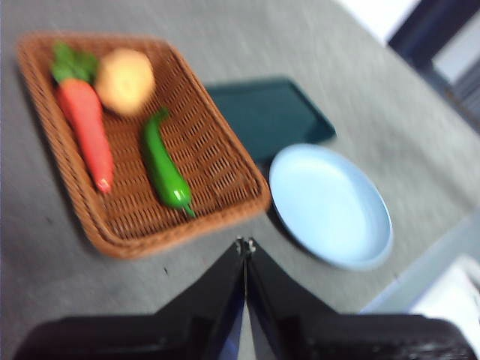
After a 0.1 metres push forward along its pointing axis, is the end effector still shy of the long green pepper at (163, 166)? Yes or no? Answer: yes
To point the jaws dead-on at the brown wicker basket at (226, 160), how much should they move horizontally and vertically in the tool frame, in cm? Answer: Aligning the claw with the brown wicker basket at (226, 160) in the gripper's own frame takes 2.4 centimetres left and 5.0 centimetres down.
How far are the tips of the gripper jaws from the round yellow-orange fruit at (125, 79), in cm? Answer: Distance is 32.5 centimetres.
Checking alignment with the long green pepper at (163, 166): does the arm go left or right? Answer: Pretty sure it's left.
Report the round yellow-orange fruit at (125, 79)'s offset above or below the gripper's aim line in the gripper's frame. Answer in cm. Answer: The up/down move of the end effector in its own frame that lines it up with the round yellow-orange fruit at (125, 79) is 4.3 centimetres up.
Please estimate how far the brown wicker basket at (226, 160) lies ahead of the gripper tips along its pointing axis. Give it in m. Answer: 0.279 metres along the approach axis.
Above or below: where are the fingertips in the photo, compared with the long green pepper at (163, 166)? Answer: The fingertips appear below the long green pepper at (163, 166) in the photo.
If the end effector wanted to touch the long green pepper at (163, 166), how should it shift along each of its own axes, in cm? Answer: In the gripper's own frame, the offset from the fingertips to the long green pepper at (163, 166) is 8.9 centimetres left, 4.3 centimetres down and 23.8 centimetres forward.
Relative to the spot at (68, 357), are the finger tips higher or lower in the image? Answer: In the image, the finger tips appear higher than the spot at (68, 357).
